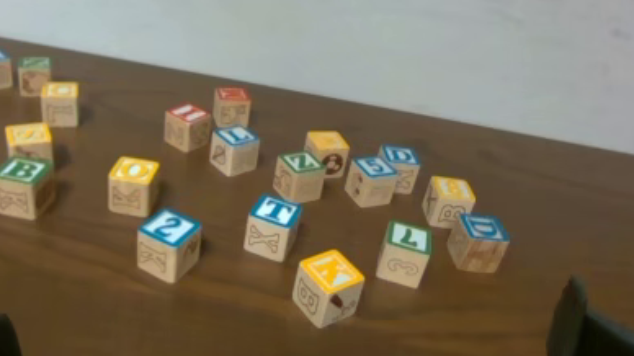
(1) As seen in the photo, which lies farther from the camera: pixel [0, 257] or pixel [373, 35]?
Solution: pixel [373, 35]
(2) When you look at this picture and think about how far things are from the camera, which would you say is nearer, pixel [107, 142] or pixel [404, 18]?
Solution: pixel [107, 142]
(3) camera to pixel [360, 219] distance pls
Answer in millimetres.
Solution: 422
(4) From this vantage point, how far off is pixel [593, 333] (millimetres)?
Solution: 88
